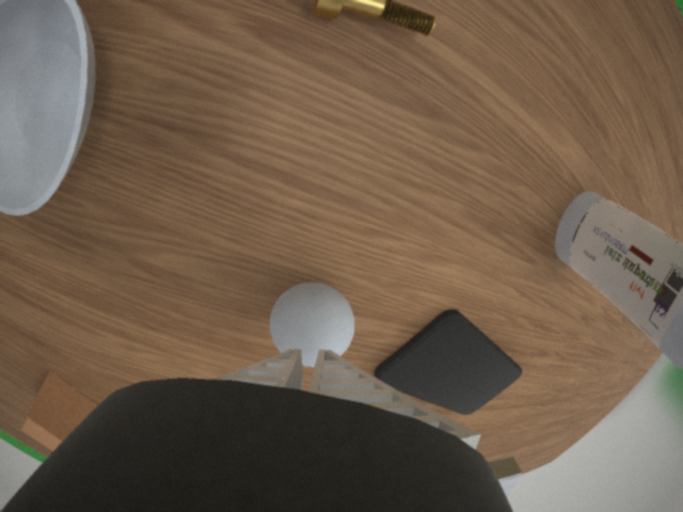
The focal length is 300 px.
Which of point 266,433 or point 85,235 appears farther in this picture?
point 85,235

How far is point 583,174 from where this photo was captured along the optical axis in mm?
144

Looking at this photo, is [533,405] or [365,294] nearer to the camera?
[365,294]

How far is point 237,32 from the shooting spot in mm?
88

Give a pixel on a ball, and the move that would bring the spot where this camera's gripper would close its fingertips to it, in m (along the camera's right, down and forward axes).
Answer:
[312, 321], offset (-0.001, -0.013, 0.014)

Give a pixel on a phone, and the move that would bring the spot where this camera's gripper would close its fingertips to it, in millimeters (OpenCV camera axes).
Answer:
(449, 365), offset (89, 39, 90)

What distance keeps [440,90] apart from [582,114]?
104 mm

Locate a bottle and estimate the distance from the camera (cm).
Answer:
[628, 266], 10.7 cm

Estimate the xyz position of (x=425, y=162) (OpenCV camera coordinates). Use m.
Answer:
(0.038, -0.043, 0.128)

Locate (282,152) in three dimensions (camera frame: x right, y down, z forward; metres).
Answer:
(-0.024, -0.043, 0.116)

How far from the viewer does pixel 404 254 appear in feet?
0.493

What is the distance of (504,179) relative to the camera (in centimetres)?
13.8

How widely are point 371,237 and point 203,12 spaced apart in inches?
5.00

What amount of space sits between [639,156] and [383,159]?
0.752 ft

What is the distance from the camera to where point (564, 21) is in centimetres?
9.4

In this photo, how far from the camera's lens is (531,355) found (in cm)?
23.3

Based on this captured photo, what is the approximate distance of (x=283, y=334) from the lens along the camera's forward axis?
0.393 feet

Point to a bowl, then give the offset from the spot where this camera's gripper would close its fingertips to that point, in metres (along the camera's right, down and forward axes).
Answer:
(53,105), offset (-0.119, -0.108, -0.027)

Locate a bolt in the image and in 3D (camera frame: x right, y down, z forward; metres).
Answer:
[379, 11], at (0.014, -0.088, 0.081)

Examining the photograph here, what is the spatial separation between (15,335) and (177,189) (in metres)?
0.217

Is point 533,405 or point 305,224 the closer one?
point 305,224

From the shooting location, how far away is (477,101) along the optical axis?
0.116 meters
